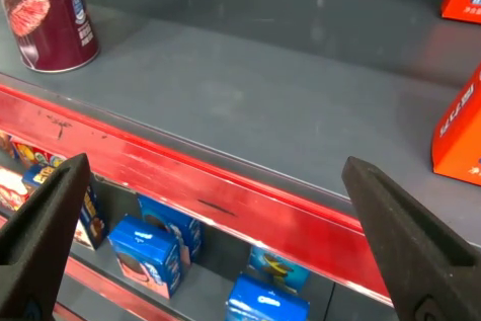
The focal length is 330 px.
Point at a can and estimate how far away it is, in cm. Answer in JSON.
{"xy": [49, 19], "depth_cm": 24.2}
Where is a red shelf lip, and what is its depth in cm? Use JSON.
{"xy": [132, 303], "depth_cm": 58.8}
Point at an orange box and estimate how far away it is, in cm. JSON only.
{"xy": [476, 136], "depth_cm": 16.4}
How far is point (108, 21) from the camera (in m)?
0.33
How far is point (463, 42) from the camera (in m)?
0.28
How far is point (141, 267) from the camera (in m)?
0.51
